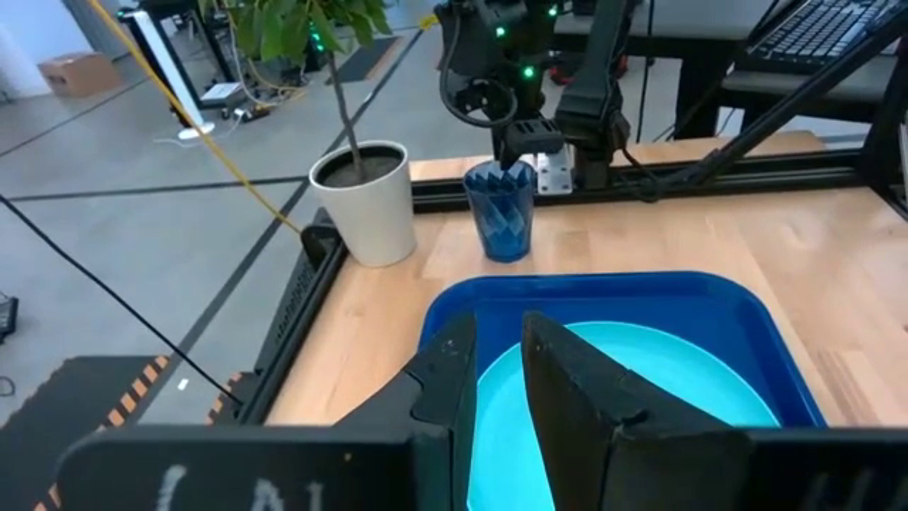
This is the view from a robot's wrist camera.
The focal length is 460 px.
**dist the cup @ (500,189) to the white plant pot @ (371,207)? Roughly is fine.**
Approx. 16cm.

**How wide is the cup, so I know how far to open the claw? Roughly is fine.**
Approx. 8cm.

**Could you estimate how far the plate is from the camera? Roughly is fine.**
Approx. 37cm.

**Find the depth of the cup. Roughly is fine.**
Approx. 56cm.

